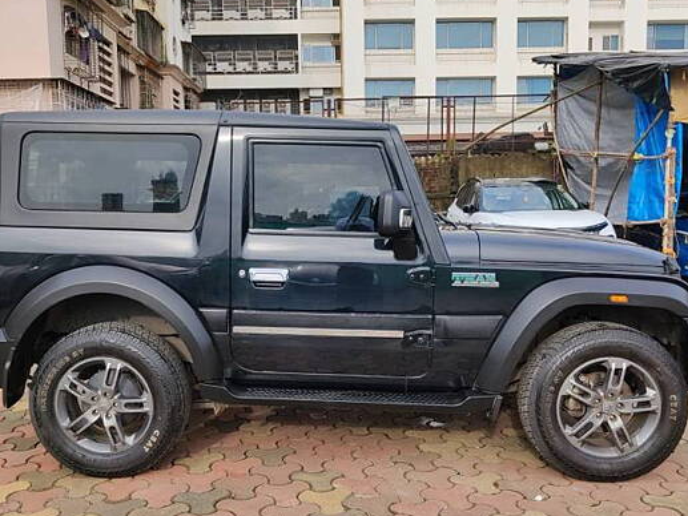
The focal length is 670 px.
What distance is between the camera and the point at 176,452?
3933 mm

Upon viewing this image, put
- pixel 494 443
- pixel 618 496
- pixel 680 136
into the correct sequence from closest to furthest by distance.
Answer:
1. pixel 618 496
2. pixel 494 443
3. pixel 680 136

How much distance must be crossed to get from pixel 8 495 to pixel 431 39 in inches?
1484

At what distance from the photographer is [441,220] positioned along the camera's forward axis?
4044 millimetres

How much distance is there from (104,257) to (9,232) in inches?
21.3

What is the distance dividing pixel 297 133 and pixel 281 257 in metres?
0.69

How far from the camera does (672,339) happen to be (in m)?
3.80

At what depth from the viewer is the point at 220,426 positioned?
4383 millimetres

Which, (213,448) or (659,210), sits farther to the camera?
(659,210)

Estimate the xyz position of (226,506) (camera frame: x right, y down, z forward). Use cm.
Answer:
(-58, 124, 330)

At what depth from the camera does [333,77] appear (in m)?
40.1

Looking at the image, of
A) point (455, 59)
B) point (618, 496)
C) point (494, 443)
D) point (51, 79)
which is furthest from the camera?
point (455, 59)

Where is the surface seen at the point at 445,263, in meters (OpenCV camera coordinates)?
(0.53, 0.03, 3.52)

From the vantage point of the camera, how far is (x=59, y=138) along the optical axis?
3622mm

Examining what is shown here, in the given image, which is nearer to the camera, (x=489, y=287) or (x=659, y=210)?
(x=489, y=287)

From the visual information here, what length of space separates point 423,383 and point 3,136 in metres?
2.65

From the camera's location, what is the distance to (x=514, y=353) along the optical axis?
11.4 ft

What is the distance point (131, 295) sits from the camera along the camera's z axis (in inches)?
137

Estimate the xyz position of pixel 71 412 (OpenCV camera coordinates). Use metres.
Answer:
(-1.50, 0.85, 3.62)

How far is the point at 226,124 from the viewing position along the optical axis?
11.9ft

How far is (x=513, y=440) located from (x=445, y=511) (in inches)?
41.4

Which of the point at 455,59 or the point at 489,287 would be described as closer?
the point at 489,287

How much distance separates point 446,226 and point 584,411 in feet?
4.14
